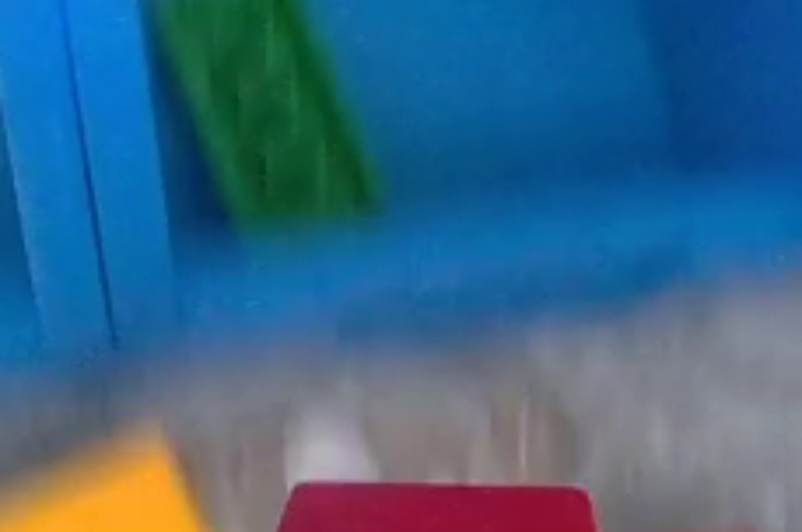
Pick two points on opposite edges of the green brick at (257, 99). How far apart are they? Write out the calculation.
Real size ≈ 3.4 cm
Edges: (192, 126), (332, 69)
Size in pixels = √((332 − 192)² + (126 − 69)²) = 151 px
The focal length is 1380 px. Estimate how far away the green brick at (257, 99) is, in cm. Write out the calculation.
Distance from the camera = focal length × real size / size in pixels = 1380 × 3.4 / 151 = 31.1 cm
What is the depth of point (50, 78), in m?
0.208
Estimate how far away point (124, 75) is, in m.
0.210
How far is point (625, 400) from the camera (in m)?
0.321
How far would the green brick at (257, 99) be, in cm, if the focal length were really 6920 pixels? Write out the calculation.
Distance from the camera = focal length × real size / size in pixels = 6920 × 3.4 / 151 = 155.8 cm
